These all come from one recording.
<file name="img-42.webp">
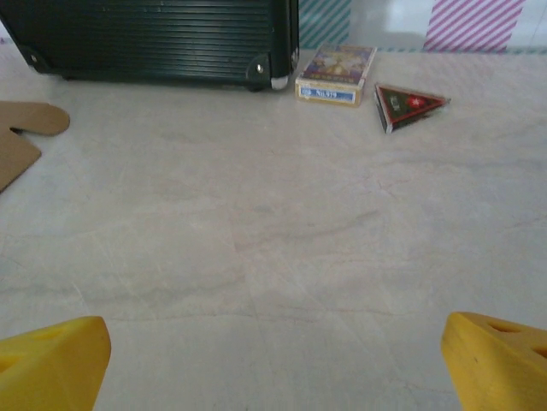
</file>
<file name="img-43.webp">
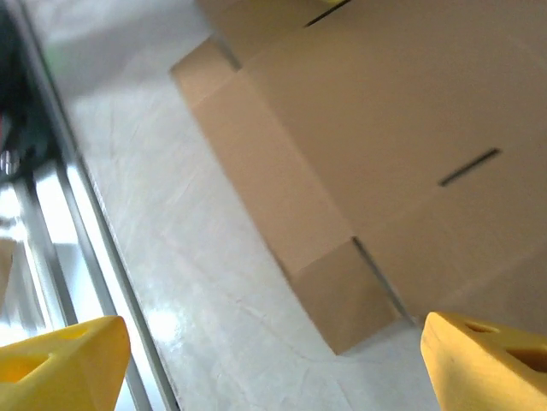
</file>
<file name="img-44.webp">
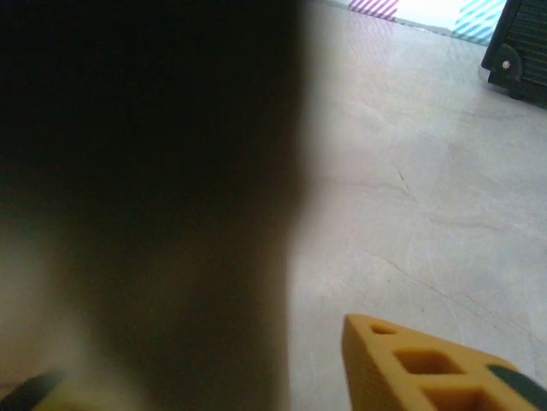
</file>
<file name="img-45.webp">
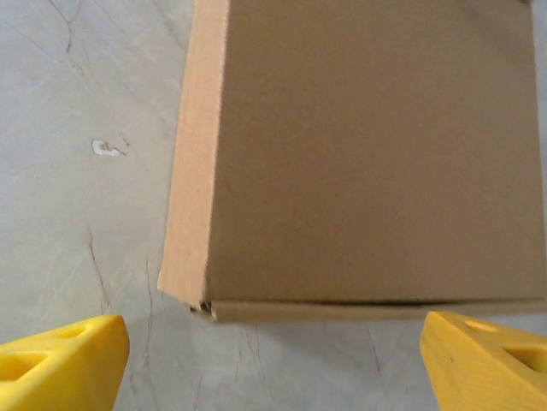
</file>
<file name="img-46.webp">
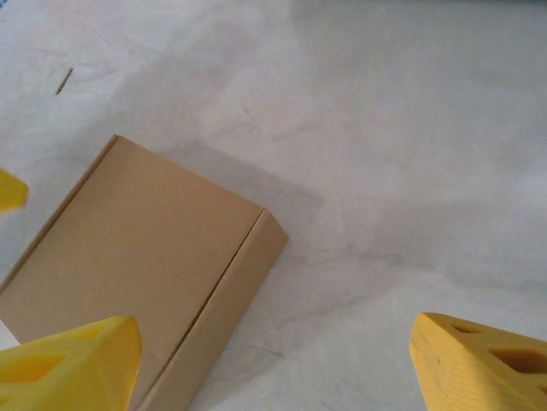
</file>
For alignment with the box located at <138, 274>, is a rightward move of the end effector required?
no
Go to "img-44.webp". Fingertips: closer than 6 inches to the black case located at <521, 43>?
no
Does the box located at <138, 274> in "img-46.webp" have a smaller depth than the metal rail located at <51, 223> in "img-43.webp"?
yes
